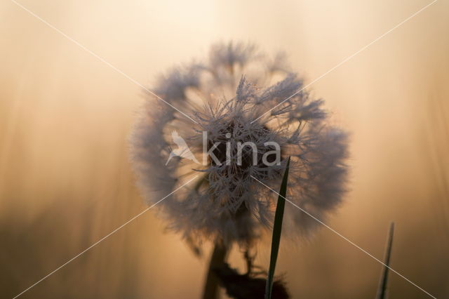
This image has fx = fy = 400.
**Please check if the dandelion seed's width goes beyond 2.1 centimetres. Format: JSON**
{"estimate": true}

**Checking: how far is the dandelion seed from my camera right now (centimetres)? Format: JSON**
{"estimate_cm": 7.6}

